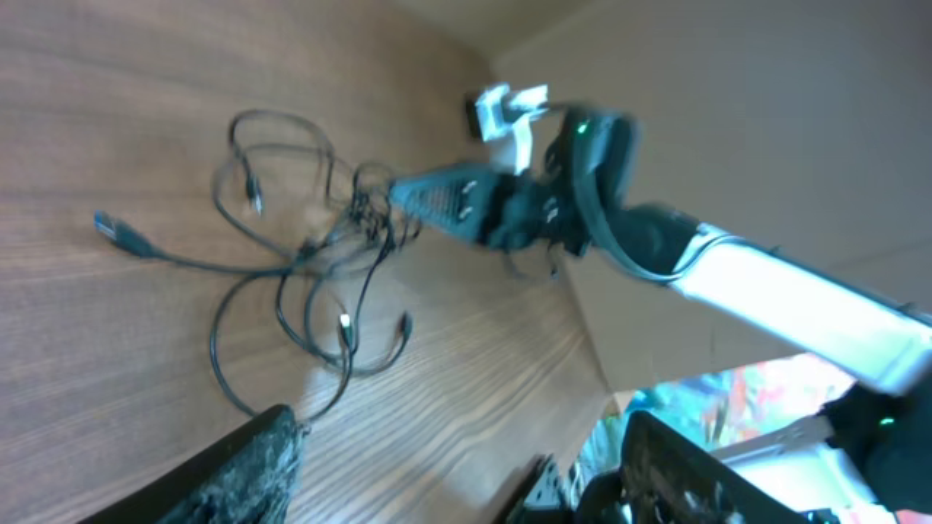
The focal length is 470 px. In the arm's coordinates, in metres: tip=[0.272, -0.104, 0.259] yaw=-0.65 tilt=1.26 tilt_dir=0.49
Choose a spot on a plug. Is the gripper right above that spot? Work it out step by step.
Plug: pixel (127, 239)
Going straight down, the gripper lands at: (32, 514)
Gap right in the picture ≈ -0.019 m (measured parallel to the ground, though from here the point appears right of the landing spot)
Gap up in the picture ≈ 0.162 m
Picture right, in the arm's axes = (cos(yaw), sin(yaw)) = (cos(-0.65), sin(-0.65)) = (0.796, -0.605)
Picture up, in the arm's axes = (-sin(yaw), cos(yaw)) = (0.605, 0.796)
Move = gap right × picture right + gap up × picture up = -0.019 × (0.796, -0.605) + 0.162 × (0.605, 0.796) = (0.083, 0.140) m
New position = tip + move = (0.272, -0.104) + (0.083, 0.140) = (0.355, 0.036) m
Length of the move = √(0.083² + 0.140²) = 0.163 m
Lined up (within 0.02 m)? 0.163 ≥ 0.02, so no
